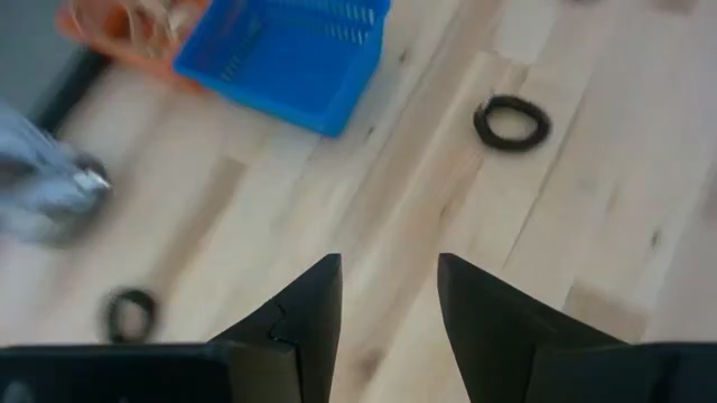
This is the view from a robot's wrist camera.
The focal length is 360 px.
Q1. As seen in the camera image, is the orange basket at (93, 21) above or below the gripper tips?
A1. above

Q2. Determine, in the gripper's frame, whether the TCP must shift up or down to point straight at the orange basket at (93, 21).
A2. up

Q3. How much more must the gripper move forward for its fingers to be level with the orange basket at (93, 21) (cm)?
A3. 30.5 cm

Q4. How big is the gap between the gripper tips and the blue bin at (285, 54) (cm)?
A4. 30.1 cm

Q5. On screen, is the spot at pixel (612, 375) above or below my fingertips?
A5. below

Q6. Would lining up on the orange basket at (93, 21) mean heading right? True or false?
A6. false

